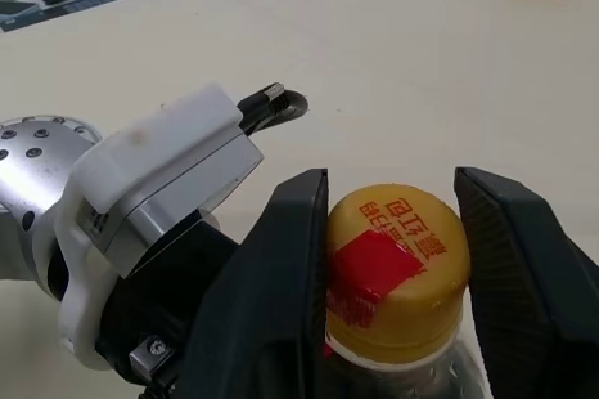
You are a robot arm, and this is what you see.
[request] In three-dimensional space, how far apart are the bottle at (401, 377) and the yellow cap at (399, 249), in millimetres?
[reply] 28
[request] Determine whether the yellow cap at (399, 249) is wider than 40 mm.
[reply] no
[request] Estimate how far from the lens the yellow cap at (399, 249) is. Give it in millimetres.
[reply] 84
